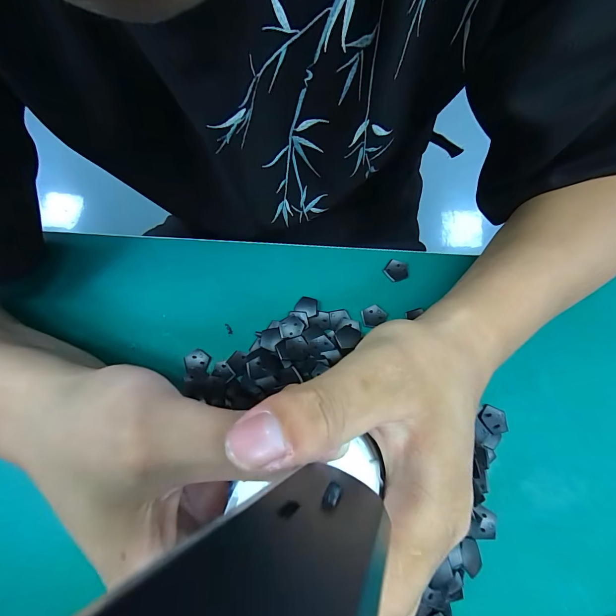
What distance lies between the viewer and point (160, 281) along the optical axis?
0.942 feet

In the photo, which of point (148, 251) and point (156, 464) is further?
point (148, 251)

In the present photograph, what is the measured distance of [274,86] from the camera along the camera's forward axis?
200 millimetres

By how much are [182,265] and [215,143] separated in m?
0.132

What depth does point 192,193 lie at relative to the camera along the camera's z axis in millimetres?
283

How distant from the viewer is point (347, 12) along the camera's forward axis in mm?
169

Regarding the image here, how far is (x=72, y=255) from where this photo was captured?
288mm

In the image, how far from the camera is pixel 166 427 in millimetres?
95

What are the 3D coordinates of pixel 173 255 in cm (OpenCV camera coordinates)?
(-12.5, -4.9, 30.2)

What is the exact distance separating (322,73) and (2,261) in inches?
10.09

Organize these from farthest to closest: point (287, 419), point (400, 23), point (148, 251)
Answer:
point (148, 251), point (400, 23), point (287, 419)

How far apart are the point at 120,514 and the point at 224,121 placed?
0.626 ft

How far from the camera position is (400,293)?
10.25 inches

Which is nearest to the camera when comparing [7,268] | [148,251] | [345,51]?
[345,51]

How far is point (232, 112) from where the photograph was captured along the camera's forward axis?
18.3 cm

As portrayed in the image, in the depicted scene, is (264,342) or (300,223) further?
(300,223)

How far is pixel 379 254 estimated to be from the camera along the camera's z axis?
27.5 cm

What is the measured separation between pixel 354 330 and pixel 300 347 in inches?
1.75

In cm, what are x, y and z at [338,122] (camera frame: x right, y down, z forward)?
(2.0, -12.5, 21.8)

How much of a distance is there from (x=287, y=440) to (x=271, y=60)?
20.4cm

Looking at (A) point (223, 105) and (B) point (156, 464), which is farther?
(A) point (223, 105)

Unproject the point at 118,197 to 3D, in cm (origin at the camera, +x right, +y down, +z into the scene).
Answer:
(-24.6, -14.3, 42.2)

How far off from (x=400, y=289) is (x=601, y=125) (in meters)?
0.150
